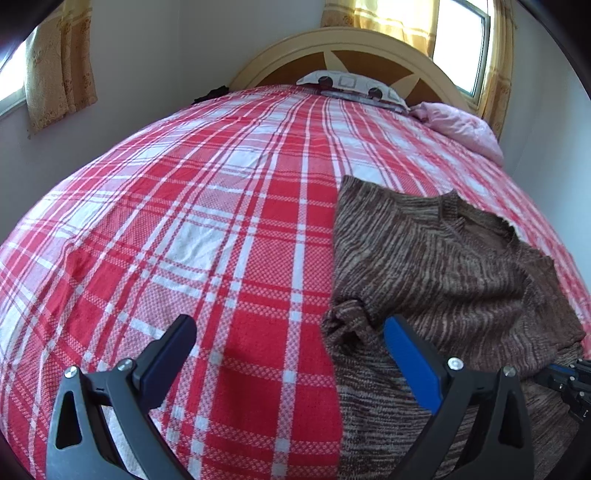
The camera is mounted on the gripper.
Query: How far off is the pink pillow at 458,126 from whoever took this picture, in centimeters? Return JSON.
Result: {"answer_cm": 82.0}
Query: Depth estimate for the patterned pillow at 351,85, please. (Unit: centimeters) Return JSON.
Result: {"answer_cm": 94.4}
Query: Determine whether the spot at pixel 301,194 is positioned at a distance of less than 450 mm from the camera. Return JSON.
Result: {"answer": true}
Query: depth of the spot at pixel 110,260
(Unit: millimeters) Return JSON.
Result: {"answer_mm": 145}
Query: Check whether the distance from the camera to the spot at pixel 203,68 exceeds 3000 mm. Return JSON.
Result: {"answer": false}
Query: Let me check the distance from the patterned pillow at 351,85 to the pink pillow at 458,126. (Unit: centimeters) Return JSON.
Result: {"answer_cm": 63.1}
